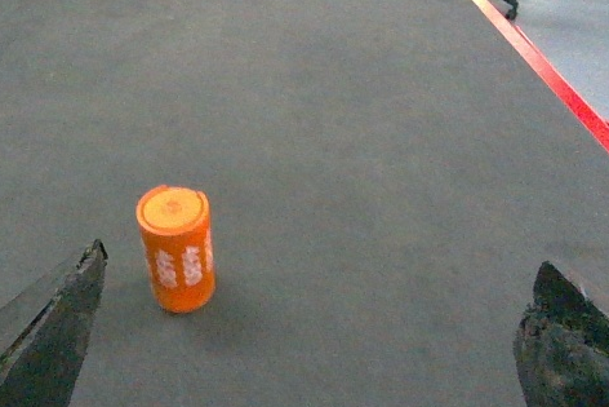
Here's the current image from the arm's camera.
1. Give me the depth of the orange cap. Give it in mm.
The depth is 321mm.
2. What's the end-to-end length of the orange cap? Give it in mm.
That's around 89mm.
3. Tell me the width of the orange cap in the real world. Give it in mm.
I'd estimate 44mm.
